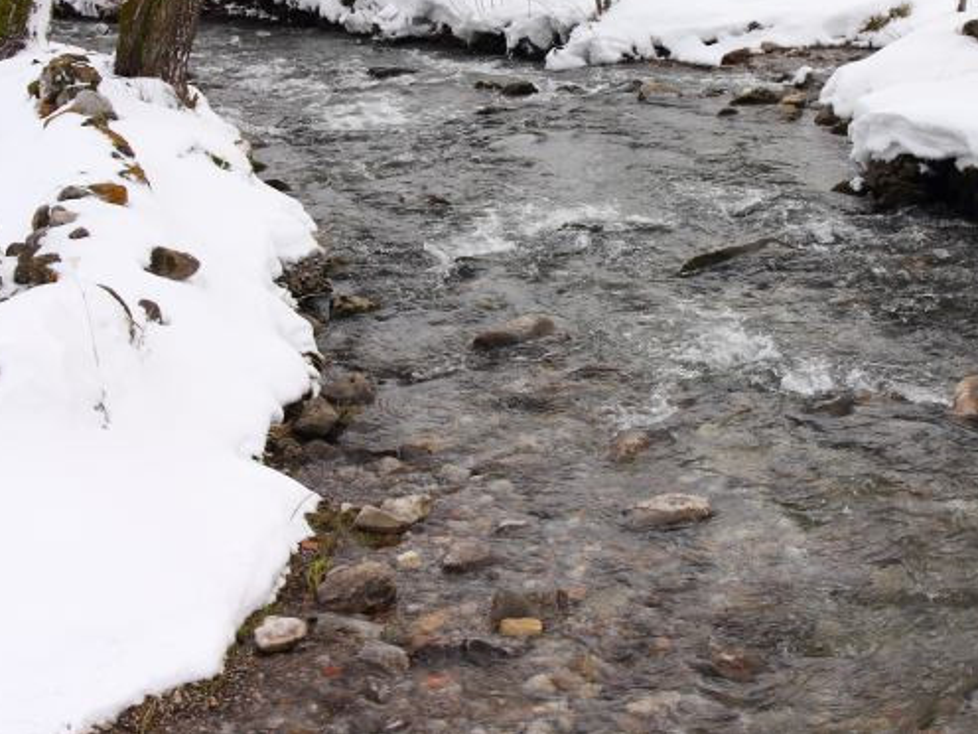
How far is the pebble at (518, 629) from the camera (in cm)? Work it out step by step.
Opposite edges: (497, 629), (544, 626)
True span: about 17.4 cm
Span in the image = sqrt((544 - 497)^2 + (629 - 626)^2) = 47 px
Focal length: about 1140 px
Depth = focal length * true span / span in the image = 1140 * 17.4 / 47 = 422.0 cm
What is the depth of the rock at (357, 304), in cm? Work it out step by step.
Opposite edges: (330, 307), (378, 304)
True span: about 31.6 cm
Span in the image = sqrt((378 - 330)^2 + (307 - 304)^2) = 48 px
Depth = focal length * true span / span in the image = 1140 * 31.6 / 48 = 750.5 cm
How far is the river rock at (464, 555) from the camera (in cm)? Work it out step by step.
Opposite edges: (441, 562), (493, 551)
True span: about 21.8 cm
Span in the image = sqrt((493 - 441)^2 + (562 - 551)^2) = 53 px
Depth = focal length * true span / span in the image = 1140 * 21.8 / 53 = 468.9 cm
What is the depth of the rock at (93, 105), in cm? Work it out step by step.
Opposite edges: (68, 101), (117, 117)
True span: about 37.1 cm
Span in the image = sqrt((117 - 68)^2 + (117 - 101)^2) = 52 px
Depth = focal length * true span / span in the image = 1140 * 37.1 / 52 = 813.3 cm
